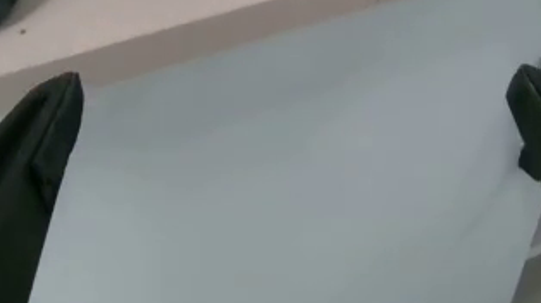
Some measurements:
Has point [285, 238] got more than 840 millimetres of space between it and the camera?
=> No.
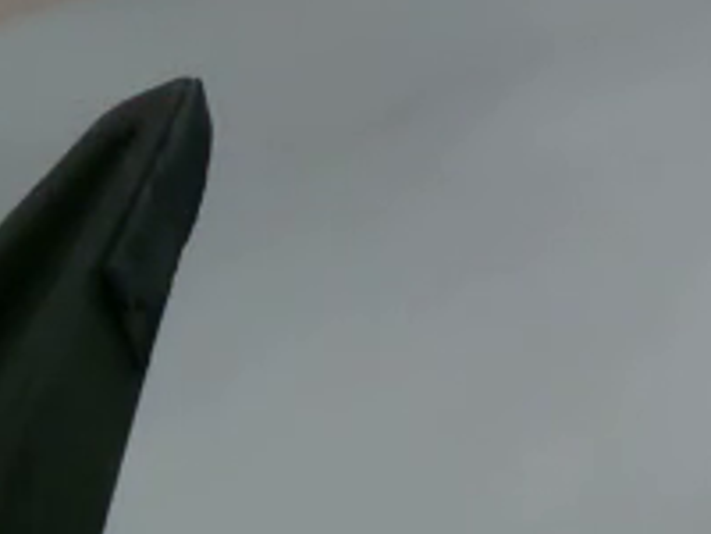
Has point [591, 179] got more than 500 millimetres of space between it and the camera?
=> No.
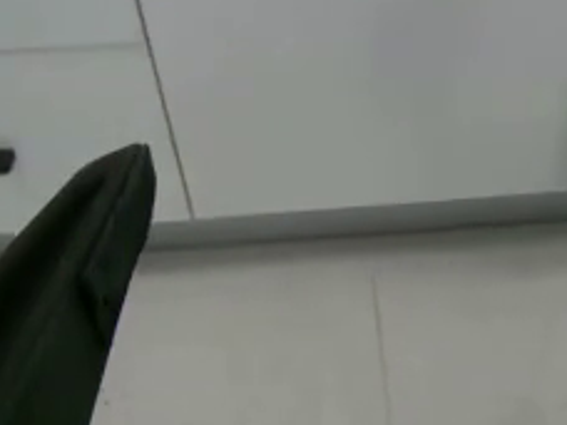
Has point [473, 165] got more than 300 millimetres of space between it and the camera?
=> Yes.
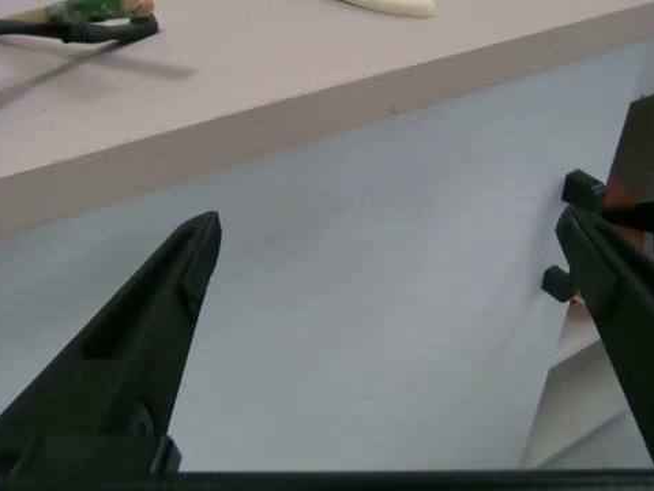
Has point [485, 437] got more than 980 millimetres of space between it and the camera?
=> No.
